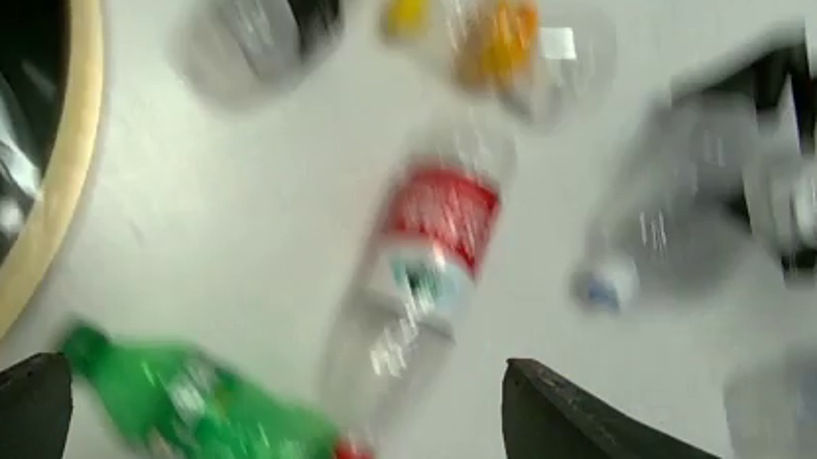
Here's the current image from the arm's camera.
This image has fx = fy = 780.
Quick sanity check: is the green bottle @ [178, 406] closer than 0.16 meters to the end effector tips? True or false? false
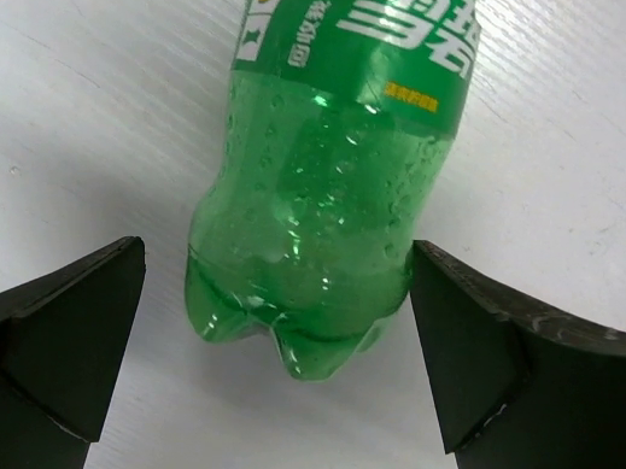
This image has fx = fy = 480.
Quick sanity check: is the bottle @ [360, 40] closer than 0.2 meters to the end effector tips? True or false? true
